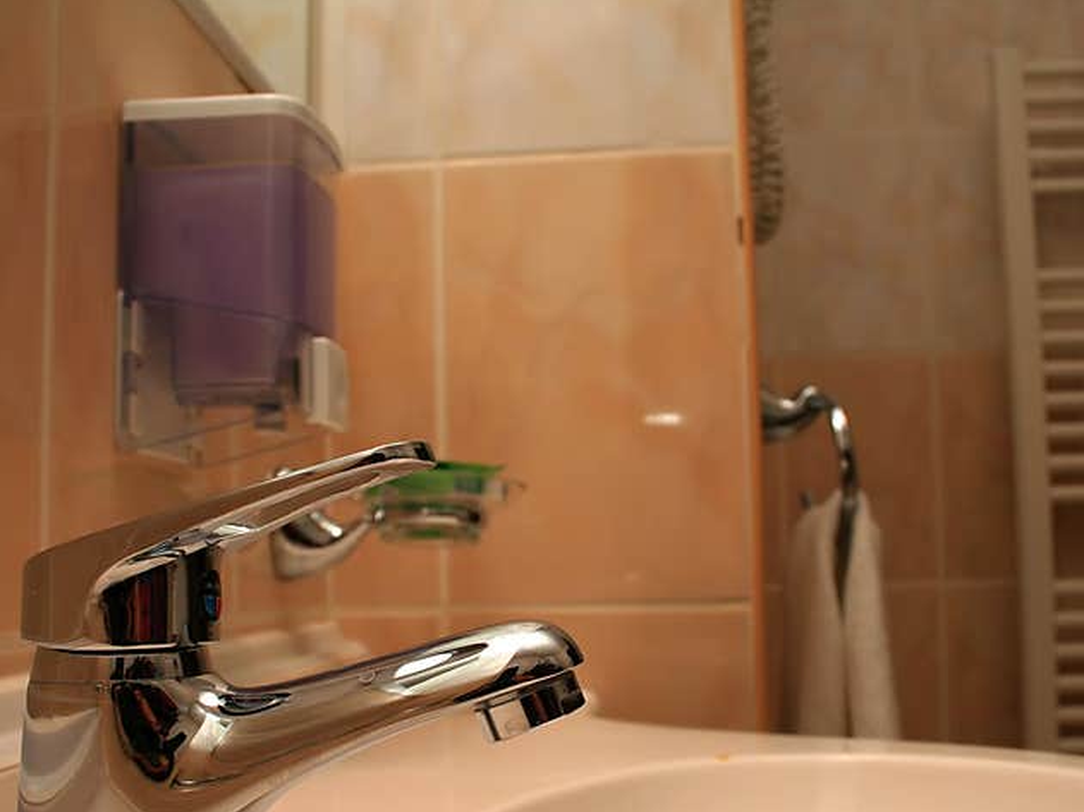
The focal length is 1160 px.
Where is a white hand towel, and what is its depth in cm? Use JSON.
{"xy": [835, 632], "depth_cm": 92.1}
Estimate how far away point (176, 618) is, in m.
0.33
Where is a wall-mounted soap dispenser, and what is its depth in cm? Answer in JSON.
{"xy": [227, 273], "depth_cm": 59.3}
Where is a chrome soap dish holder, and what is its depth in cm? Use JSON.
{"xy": [395, 517], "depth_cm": 68.2}
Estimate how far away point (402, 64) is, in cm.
84.6
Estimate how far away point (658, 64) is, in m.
0.83
